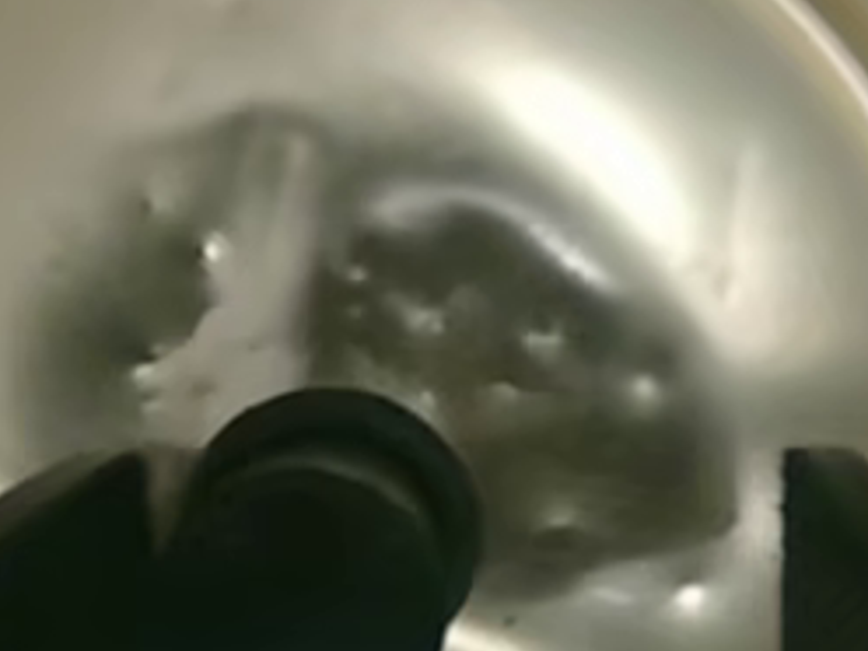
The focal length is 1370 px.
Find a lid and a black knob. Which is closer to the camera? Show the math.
Lid: pixel (201, 8), depth ≈ 13.7 cm
Black knob: pixel (316, 568), depth ≈ 11.0 cm
Comparison: 11.0 < 13.7
Closer: black knob
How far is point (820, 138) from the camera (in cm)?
14.3
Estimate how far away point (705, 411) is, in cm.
14.2
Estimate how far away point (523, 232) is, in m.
0.14
